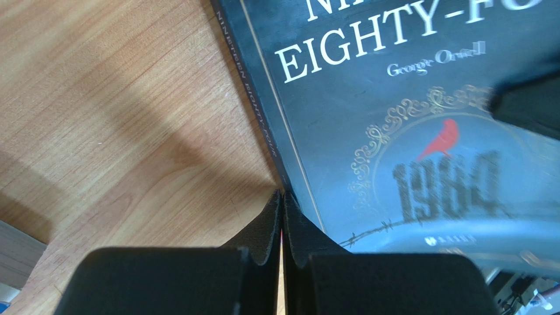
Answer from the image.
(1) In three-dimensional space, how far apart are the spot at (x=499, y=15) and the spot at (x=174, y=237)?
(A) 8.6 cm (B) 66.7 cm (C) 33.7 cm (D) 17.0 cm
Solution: D
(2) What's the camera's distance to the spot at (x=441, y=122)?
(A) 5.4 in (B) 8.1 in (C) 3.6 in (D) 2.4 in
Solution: A
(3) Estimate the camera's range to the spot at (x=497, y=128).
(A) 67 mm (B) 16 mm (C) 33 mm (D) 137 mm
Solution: D
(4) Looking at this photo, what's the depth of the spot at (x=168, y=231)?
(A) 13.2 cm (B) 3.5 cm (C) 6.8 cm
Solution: A
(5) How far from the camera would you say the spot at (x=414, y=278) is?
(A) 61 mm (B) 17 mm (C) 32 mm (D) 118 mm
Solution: C
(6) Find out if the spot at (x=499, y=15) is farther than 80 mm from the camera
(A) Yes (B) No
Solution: A
